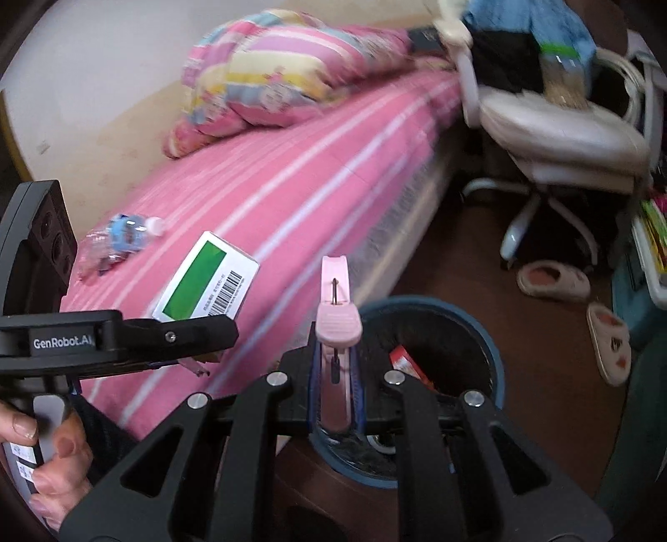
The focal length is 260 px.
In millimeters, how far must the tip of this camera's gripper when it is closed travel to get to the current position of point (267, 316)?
196

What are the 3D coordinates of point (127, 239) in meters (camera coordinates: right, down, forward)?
(-0.347, -0.045, 0.326)

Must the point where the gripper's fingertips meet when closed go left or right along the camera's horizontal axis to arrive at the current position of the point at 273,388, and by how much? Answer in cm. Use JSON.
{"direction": "left", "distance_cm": 2.0}

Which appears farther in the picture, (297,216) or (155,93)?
(155,93)

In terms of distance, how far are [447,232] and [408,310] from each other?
585mm

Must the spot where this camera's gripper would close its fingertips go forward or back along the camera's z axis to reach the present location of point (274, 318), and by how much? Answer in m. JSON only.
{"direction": "forward", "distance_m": 0.184}

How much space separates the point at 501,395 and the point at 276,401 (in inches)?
11.52

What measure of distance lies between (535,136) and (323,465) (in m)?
0.824

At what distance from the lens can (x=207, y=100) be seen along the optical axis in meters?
0.613

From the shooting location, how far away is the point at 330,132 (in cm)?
43.5

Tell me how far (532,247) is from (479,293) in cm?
29.0

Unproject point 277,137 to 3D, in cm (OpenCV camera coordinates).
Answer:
(-13.1, -30.2, 53.6)

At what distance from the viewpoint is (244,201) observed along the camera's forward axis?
1.132 ft

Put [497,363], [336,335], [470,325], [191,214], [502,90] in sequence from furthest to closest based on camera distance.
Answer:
[502,90] > [191,214] > [470,325] > [497,363] > [336,335]

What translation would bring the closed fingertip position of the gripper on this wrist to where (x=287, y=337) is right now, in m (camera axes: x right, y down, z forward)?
(-0.063, 0.059, 0.204)

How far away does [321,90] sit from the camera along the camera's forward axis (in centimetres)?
52.6

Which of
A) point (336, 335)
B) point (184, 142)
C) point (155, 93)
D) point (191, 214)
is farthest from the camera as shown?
point (155, 93)

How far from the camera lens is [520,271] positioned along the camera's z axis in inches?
24.63

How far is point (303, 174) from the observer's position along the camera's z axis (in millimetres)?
382

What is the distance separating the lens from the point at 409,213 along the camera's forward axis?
1.898ft

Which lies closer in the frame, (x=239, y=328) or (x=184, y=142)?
(x=239, y=328)

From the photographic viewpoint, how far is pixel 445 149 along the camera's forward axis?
0.696m

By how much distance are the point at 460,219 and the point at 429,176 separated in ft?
1.077

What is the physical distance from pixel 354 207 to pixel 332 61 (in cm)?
44.4

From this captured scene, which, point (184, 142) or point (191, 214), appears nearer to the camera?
point (191, 214)

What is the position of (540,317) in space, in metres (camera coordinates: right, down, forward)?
(0.569, 0.138, 0.525)

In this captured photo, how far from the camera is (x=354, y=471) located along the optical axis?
22.9 cm
